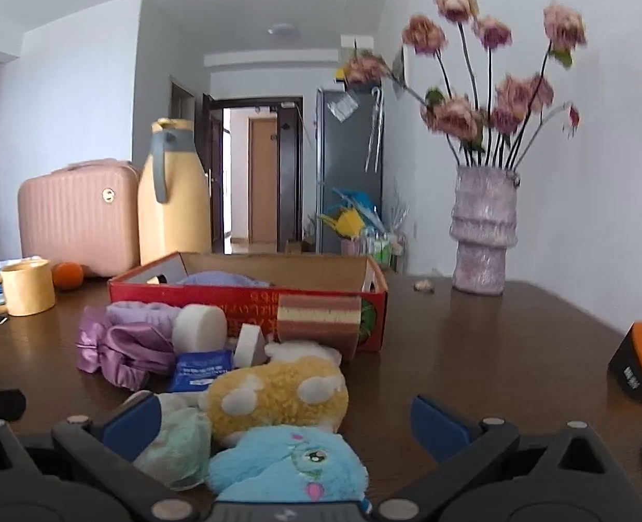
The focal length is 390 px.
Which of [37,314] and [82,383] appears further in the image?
[37,314]

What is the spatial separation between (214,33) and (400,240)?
3.147 m

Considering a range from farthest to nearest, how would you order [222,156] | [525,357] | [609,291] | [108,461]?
1. [222,156]
2. [609,291]
3. [525,357]
4. [108,461]

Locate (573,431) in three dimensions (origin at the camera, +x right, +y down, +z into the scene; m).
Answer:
(0.066, 0.041, 0.076)

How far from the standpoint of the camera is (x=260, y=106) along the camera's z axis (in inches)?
187.16

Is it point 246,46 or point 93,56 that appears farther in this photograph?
point 246,46

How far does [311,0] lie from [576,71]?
315.5 centimetres

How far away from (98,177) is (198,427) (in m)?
0.651

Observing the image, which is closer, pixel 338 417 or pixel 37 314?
pixel 338 417

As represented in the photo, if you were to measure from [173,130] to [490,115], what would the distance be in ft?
1.838

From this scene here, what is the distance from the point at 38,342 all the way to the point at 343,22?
380.2cm

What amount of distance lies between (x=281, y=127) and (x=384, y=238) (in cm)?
312.3

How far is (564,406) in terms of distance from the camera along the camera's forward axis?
0.302 m

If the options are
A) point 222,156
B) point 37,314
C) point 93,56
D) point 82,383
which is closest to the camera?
point 82,383

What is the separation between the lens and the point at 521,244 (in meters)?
0.907

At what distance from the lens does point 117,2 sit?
2.452 metres

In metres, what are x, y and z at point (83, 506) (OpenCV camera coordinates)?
(-0.041, 0.042, 0.048)

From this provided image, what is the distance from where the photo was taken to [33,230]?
674 mm

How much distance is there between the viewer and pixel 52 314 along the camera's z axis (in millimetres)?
509

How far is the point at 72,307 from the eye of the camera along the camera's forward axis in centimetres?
54.1

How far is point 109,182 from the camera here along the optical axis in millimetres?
674

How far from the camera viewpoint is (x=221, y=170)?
15.882 feet

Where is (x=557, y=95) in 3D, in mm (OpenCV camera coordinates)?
(530, -381, 689)
